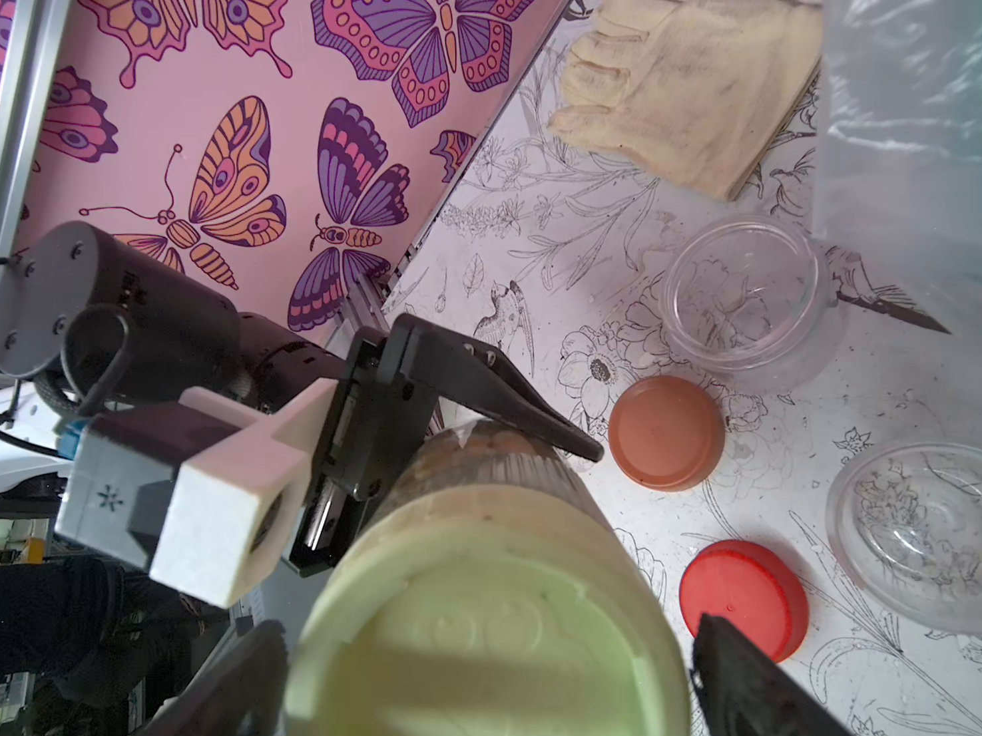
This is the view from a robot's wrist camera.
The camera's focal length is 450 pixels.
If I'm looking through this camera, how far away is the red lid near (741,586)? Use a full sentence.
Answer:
From the viewpoint of this photo, the red lid near (741,586) is 28.0 cm away.
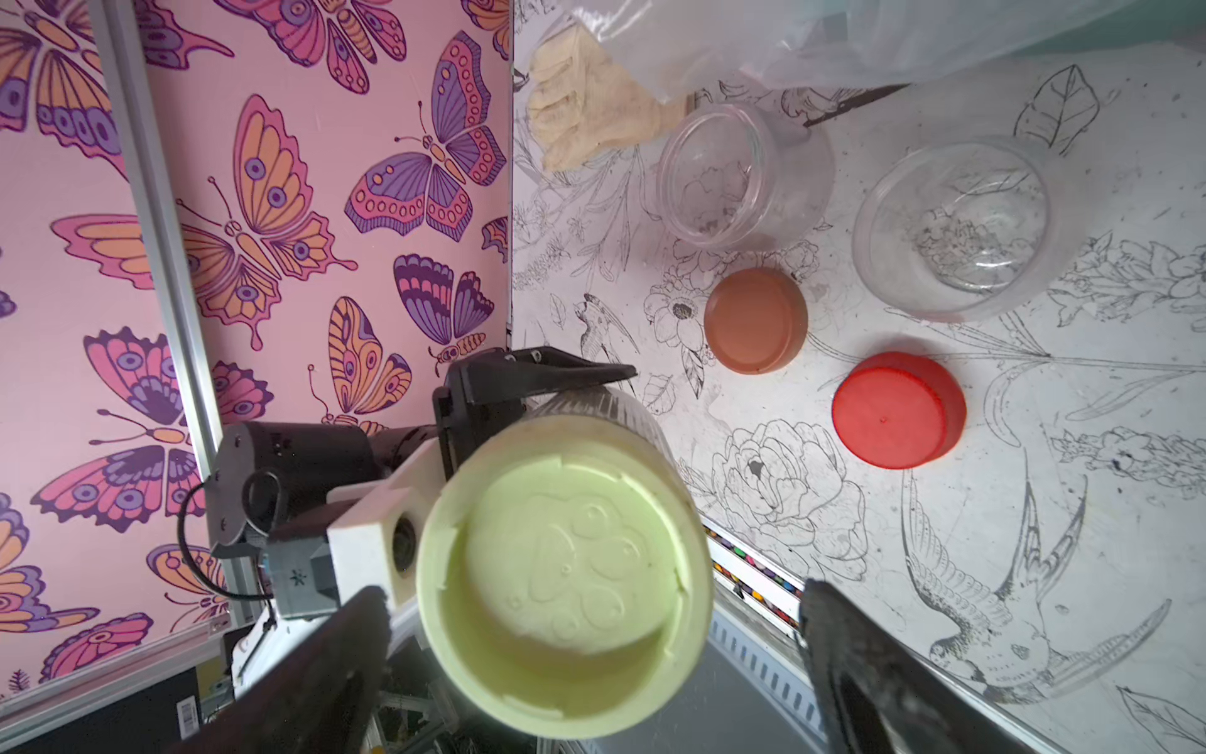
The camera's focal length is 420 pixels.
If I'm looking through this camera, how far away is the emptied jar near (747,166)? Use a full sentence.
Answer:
From the viewpoint of this photo, the emptied jar near (747,166) is 24.8 cm away.
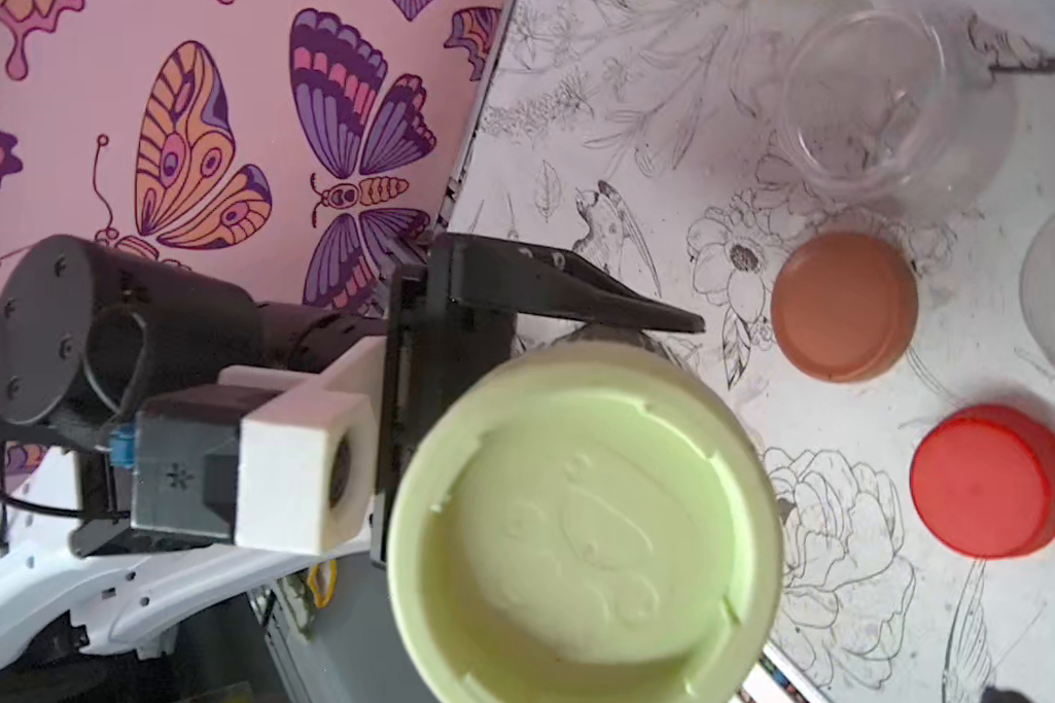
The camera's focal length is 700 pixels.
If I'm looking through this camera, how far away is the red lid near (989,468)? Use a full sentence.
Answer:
From the viewpoint of this photo, the red lid near (989,468) is 33.5 cm away.
